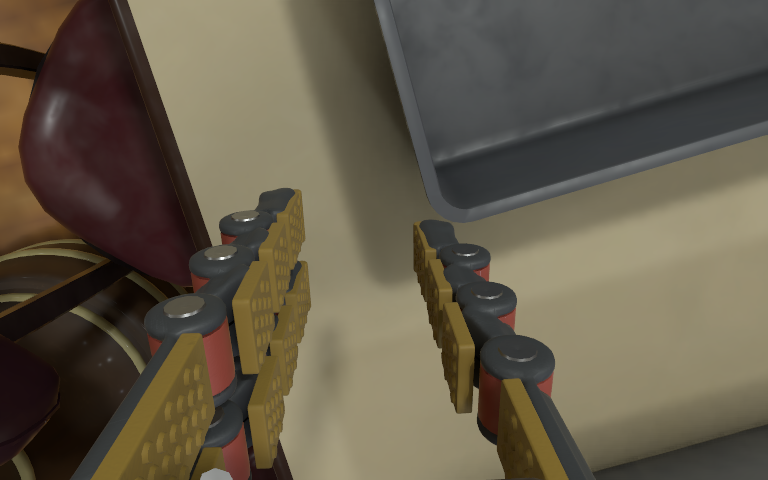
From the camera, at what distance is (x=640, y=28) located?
36.9 centimetres

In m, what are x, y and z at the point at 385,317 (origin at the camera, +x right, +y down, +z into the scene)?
(0.001, 0.058, 0.403)

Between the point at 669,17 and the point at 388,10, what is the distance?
0.24 metres

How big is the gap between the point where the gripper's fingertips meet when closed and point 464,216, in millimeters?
104

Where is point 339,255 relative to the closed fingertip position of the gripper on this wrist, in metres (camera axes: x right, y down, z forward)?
(-0.025, 0.001, 0.223)

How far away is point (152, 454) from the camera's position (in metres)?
0.07

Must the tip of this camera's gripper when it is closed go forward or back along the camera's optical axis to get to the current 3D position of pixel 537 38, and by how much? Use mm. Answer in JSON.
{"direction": "forward", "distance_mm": 198}

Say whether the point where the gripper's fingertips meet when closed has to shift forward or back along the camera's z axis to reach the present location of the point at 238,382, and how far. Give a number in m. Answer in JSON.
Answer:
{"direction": "back", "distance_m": 0.044}

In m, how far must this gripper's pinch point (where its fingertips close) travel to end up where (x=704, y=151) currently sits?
0.19

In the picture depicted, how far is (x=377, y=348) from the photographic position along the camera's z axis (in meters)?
0.41

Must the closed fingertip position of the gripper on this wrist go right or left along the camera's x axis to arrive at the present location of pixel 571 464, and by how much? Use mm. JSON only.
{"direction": "right", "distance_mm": 36}

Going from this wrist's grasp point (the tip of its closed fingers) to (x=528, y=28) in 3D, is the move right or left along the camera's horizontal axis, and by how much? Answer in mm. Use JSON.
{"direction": "right", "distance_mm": 106}

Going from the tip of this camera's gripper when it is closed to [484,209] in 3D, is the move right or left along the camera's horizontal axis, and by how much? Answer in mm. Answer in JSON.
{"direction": "right", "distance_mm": 56}

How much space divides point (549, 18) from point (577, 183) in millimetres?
163

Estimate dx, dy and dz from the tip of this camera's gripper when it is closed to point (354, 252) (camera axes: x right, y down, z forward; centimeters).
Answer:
(-1.4, -0.1, 22.3)

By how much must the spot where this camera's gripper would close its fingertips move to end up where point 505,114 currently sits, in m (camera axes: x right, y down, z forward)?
(0.092, -0.098, 0.207)

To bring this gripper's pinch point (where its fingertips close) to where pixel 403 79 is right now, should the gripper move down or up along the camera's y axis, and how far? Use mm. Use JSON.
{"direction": "up", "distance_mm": 83}

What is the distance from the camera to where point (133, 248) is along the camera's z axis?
0.66 metres

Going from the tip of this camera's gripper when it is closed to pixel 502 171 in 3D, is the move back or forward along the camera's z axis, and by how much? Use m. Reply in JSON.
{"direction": "forward", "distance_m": 0.144}

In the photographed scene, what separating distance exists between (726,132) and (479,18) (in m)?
0.17
